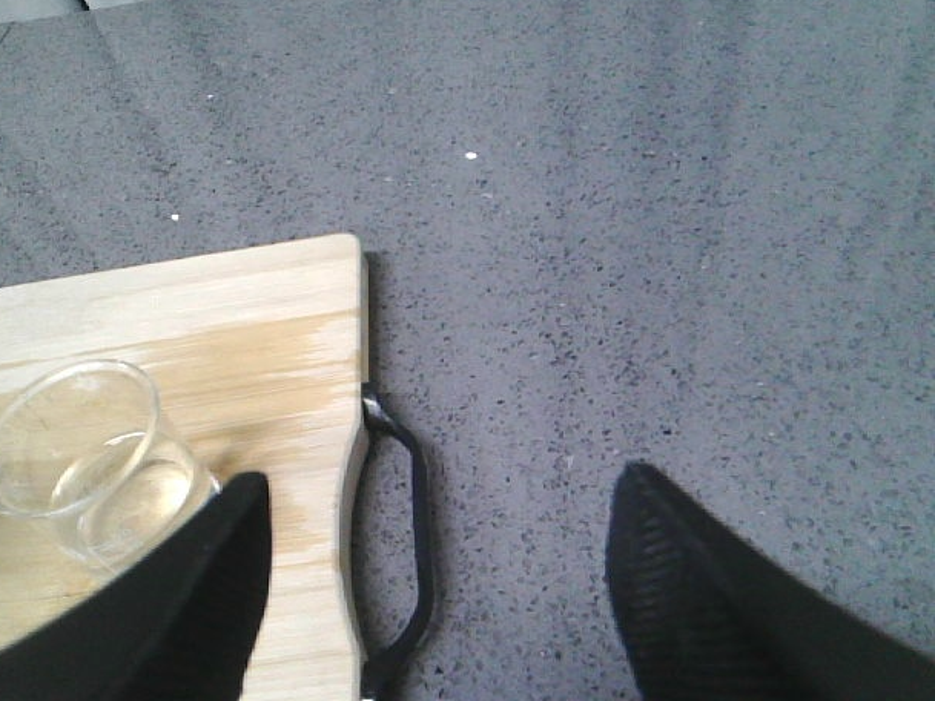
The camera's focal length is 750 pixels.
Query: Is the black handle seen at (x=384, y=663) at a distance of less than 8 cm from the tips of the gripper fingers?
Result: no
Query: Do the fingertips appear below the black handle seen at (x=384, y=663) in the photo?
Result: no
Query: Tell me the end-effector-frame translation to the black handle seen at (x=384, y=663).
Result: 1.8 cm to the left; 9.4 cm down; 6.6 cm forward
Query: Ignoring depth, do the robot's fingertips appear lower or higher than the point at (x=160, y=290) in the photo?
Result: lower
